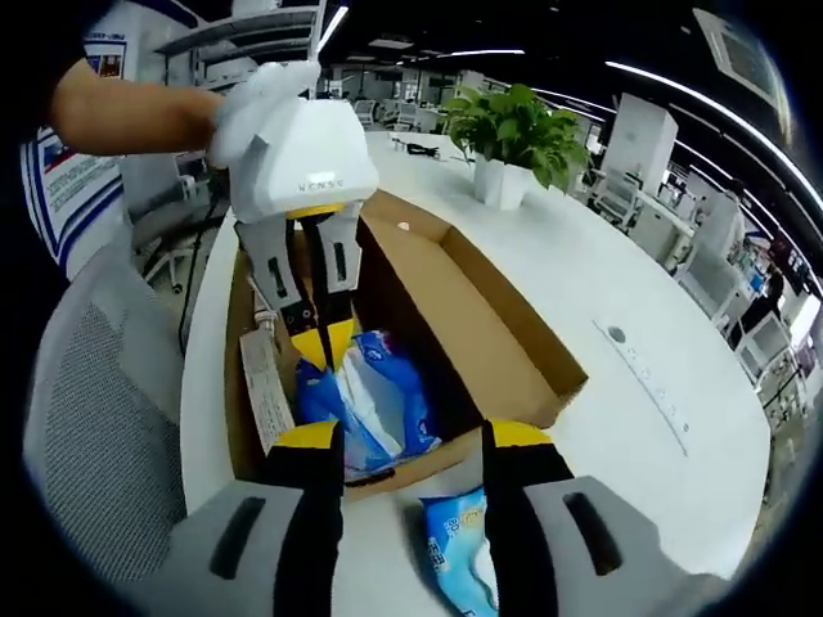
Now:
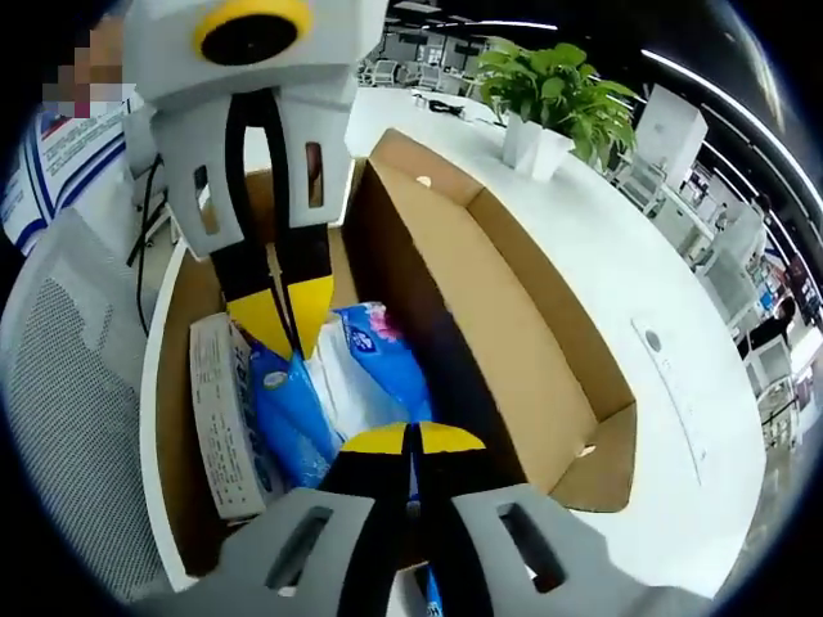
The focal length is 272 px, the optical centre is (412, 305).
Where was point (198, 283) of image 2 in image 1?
[240, 308]
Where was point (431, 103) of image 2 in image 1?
[408, 146]
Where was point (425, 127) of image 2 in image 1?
[404, 172]
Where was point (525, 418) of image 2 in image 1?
[478, 378]
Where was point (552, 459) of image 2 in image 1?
[503, 408]
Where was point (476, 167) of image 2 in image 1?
[450, 209]
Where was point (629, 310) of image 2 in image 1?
[591, 312]
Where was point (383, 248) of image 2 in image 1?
[376, 281]
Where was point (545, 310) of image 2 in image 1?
[506, 317]
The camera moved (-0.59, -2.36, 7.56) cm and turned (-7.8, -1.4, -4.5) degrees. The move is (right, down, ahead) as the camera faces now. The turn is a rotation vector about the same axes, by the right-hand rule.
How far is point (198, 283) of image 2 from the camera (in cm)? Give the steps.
Match in image 1: (240, 308)
Lens distortion: too large to triangulate
Depth by eye: about 15.0 cm
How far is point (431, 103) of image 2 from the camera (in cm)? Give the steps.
Match in image 1: (408, 146)
Lens distortion: too large to triangulate
Depth by eye: about 80.6 cm
